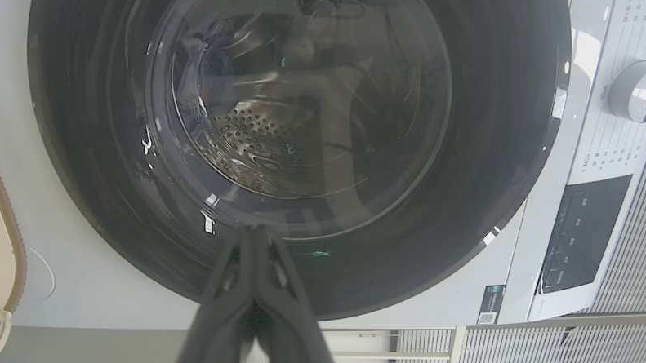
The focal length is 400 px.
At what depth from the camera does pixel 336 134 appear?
0.461 metres

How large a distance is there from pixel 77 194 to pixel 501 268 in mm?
484

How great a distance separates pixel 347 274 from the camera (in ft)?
1.524

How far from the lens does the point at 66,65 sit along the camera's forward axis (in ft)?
1.155

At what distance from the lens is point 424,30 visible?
409 millimetres

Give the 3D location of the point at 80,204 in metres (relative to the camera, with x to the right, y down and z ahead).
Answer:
(-0.259, 0.024, 0.390)

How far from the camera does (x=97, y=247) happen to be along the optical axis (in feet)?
1.495

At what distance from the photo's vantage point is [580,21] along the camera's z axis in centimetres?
42.6

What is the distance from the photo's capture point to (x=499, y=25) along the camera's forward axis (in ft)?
1.171

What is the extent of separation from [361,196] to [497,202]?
13.7cm

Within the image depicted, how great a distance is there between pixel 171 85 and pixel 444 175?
1.015ft

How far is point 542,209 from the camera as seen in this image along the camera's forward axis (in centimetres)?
50.0

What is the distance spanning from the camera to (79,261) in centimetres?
46.1

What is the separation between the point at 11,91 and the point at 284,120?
30.2 centimetres

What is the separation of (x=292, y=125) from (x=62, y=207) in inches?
11.56

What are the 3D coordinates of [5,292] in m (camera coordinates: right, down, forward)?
(-0.341, 0.120, 0.375)

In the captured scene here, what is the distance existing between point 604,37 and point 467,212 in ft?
0.754

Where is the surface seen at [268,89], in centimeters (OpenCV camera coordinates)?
(-6.3, -10.5, 45.0)
